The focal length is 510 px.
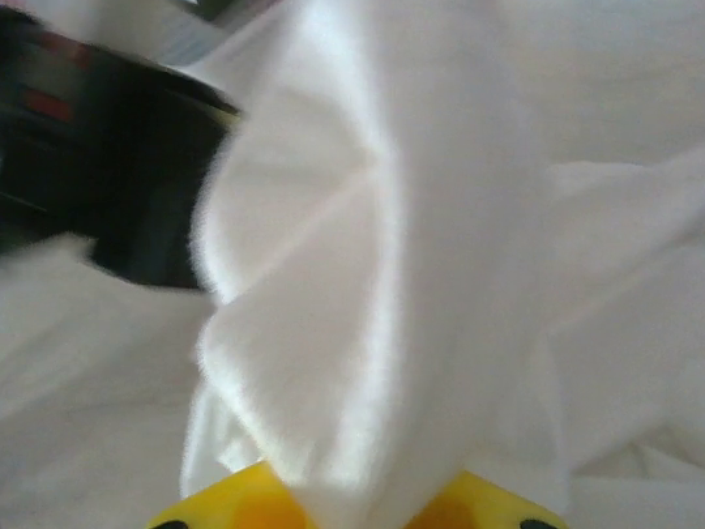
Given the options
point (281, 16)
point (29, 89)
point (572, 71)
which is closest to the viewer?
point (29, 89)

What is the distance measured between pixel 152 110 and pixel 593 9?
19.79 inches

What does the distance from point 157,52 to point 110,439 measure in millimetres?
552

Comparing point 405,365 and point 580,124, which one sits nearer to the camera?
point 405,365

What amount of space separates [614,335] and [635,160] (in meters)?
0.16

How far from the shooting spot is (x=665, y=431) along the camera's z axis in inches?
9.40

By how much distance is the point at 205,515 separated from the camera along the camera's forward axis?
0.07 meters

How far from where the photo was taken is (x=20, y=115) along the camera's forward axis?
131 millimetres

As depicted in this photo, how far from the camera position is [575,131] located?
39.8cm

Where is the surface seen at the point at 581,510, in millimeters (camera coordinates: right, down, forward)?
(104, 111, 230)

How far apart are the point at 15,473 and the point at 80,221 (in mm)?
317

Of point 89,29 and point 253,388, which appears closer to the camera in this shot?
point 253,388

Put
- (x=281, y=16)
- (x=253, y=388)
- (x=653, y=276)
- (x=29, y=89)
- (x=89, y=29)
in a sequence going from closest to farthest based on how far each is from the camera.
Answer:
(x=253, y=388), (x=29, y=89), (x=653, y=276), (x=281, y=16), (x=89, y=29)

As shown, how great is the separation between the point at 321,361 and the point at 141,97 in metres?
0.11

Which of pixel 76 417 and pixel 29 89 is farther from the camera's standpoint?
pixel 76 417

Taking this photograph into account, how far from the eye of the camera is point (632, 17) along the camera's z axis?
471mm

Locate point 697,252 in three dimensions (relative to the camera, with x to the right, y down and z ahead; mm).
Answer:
(188, -6, 279)

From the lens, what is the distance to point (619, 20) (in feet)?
1.56

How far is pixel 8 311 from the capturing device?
51.2cm

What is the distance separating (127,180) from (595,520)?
9.28 inches

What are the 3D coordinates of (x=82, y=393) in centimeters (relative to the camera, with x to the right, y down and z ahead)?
(-21.1, 10.1, 39.3)

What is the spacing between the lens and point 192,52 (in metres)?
0.73

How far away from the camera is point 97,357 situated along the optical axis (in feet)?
1.37
